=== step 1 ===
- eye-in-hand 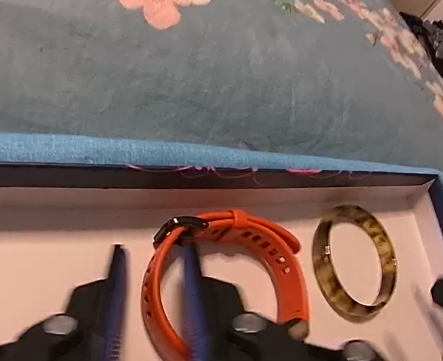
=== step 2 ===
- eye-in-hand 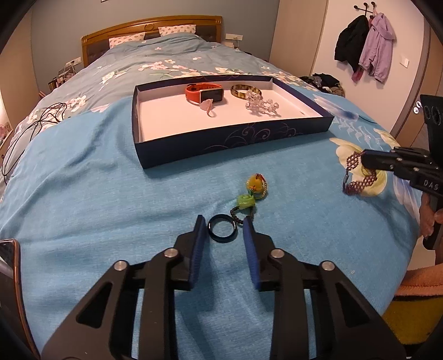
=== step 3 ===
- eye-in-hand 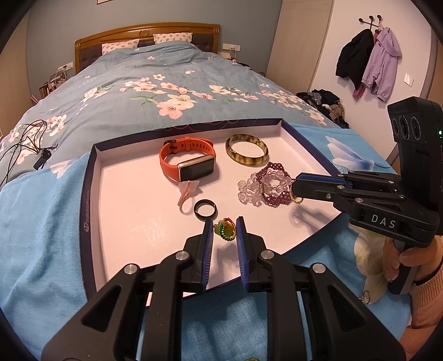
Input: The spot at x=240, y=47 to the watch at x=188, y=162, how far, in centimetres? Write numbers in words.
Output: Two hundred forty-four centimetres
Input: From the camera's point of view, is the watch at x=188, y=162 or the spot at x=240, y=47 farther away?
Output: The spot at x=240, y=47
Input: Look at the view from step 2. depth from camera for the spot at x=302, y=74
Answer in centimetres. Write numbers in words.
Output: One hundred seventy centimetres
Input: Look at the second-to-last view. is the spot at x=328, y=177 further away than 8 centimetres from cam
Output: Yes
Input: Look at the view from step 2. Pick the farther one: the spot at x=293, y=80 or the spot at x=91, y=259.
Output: The spot at x=293, y=80
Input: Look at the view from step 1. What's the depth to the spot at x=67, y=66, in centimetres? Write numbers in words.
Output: Twenty-five centimetres
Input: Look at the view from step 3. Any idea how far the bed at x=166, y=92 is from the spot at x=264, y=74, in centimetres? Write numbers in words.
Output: Two hundred thirty-eight centimetres
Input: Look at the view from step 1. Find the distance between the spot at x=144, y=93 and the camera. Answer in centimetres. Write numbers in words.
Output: Twenty-eight centimetres
